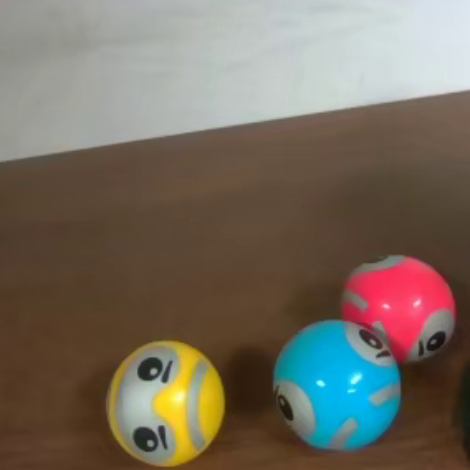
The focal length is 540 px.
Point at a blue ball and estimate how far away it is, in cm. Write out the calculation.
Location: (335, 384)
Edge pixels: (336, 320), (336, 449)
Apparent size = 449 - 320 = 129 px
True size ≈ 5.7 cm
Depth = focal length · true size / apparent size = 540 · 5.7 / 129 = 23.9 cm
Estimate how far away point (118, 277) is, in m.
0.41
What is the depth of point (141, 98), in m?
0.62
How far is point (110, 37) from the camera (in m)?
0.58
